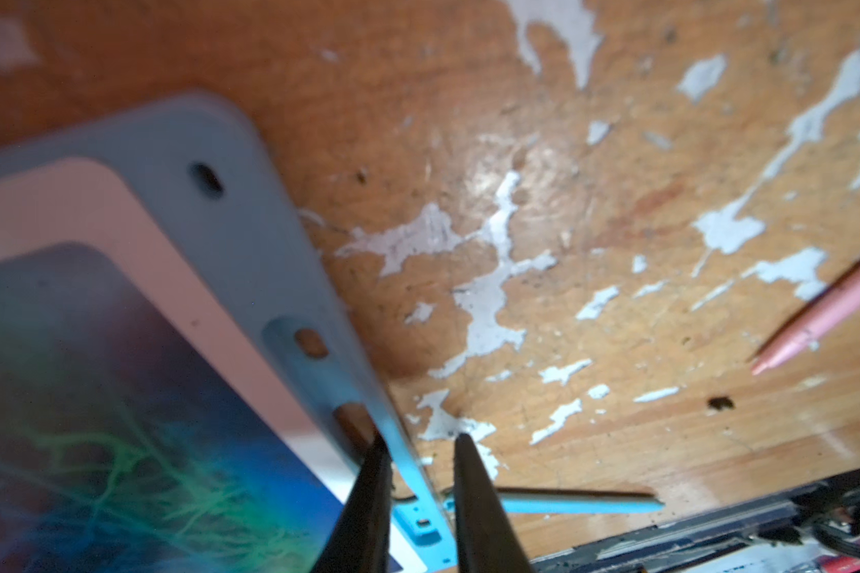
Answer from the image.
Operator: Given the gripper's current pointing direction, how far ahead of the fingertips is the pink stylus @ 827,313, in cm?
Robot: about 1.2 cm
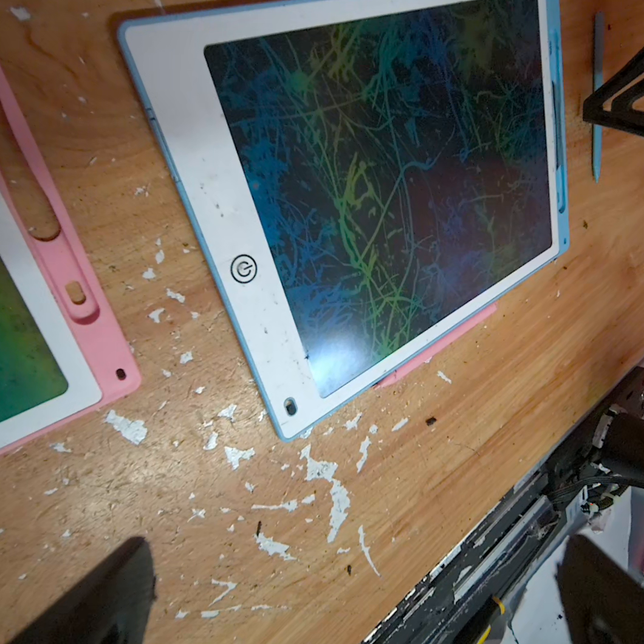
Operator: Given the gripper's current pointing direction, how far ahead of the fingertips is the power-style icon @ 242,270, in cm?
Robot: about 12.2 cm
